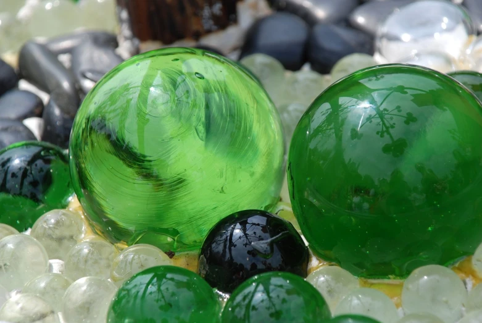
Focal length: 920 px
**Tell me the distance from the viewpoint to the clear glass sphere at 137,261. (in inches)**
Roughly 10.3 inches.

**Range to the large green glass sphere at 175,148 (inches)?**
10.4 inches from the camera.

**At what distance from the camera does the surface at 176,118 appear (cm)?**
I'd say 26.3 centimeters.

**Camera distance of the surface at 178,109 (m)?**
It's 0.264 meters away.

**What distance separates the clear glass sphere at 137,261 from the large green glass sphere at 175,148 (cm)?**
They're about 3.4 centimeters apart.

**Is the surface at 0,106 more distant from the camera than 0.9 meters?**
no

